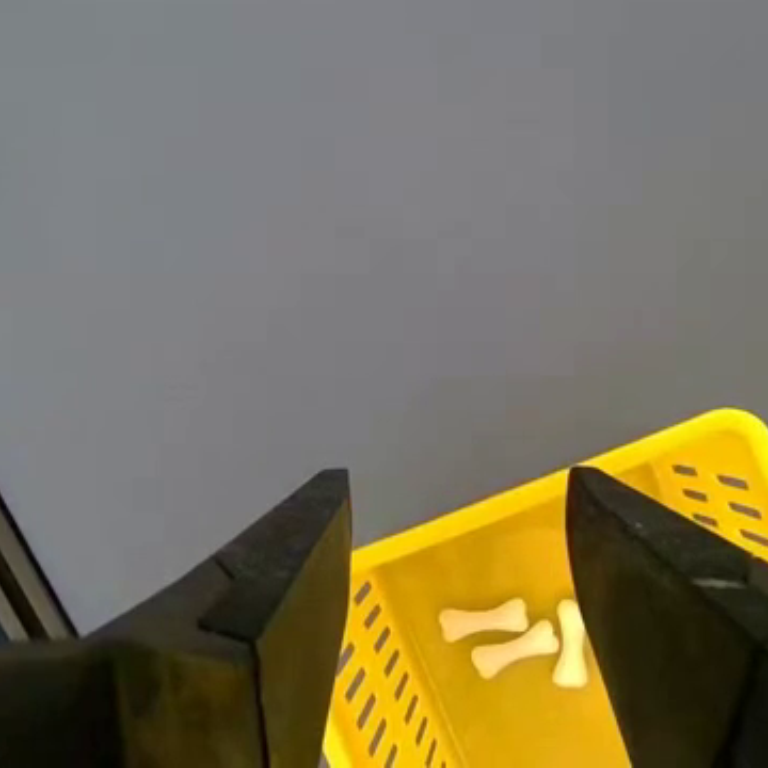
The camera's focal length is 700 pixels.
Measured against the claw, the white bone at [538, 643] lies right.
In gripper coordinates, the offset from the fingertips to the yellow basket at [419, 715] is 0.2 inches left, 4.0 inches down and 2.2 inches forward.
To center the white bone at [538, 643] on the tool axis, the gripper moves 1.1 inches right and 3.3 inches down.
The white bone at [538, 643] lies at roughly 7.9 inches from the camera.
